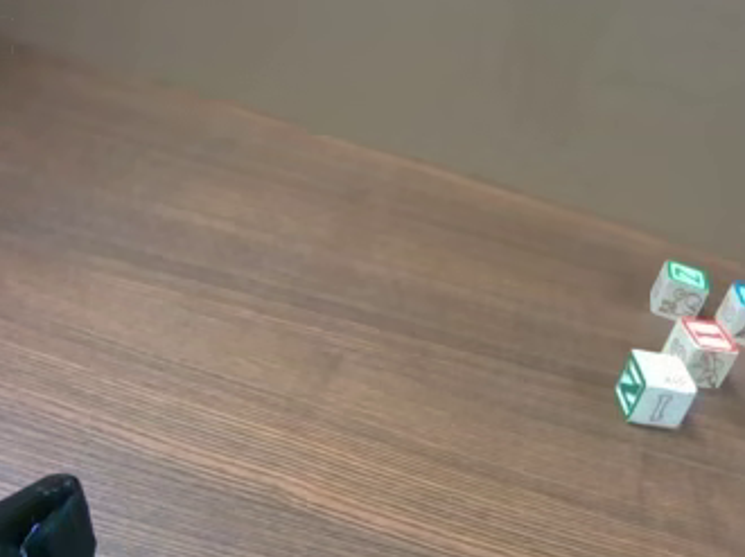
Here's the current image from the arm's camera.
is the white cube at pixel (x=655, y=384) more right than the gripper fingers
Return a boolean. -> True
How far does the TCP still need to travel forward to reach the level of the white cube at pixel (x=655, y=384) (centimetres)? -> Around 24.8 centimetres to go.
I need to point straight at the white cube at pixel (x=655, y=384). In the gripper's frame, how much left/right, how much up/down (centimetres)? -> You'd move 10.7 centimetres to the right and 16.1 centimetres down.
